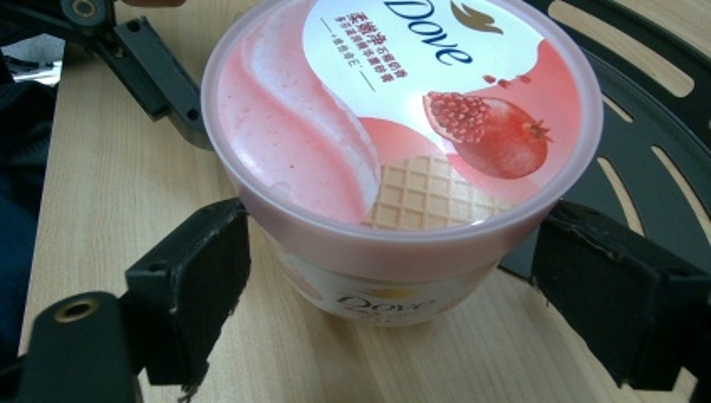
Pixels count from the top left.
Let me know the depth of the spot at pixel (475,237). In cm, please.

6.2

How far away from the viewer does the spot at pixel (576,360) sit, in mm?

158

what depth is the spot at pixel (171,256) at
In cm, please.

6.3

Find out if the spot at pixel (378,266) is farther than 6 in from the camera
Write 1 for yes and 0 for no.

0

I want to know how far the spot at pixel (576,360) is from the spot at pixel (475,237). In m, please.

0.138

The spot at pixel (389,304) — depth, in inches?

3.4

